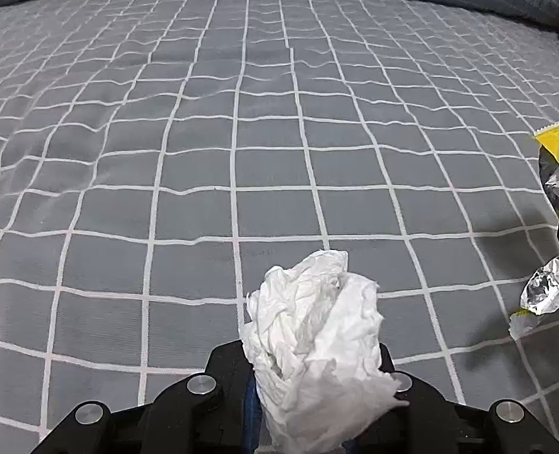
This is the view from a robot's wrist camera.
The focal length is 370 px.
(1) How much distance lies between the point at (123,54) and the point at (385,267), point to point? (in cm) Just the number.
Solution: 34.9
(2) Quick one: depth of the point at (123,54)? (in cm) Just the number.
Solution: 34.7
(3) between the point at (339,180) and the point at (537,373) which is further from camera
Solution: point at (339,180)
(4) Please report the distance between the lens and the point at (492,111). (in cm) Just the number.
Solution: 32.0
(5) How far back from the lens is the point at (52,214)? (in cm) Just the number.
Solution: 19.5
(6) From where this photo was taken, how far away is the point at (207,252)? (in cm) Just the number.
Solution: 19.6
(7) What is the depth value of the point at (385,267)? (in cm) Just the number.
Solution: 19.4
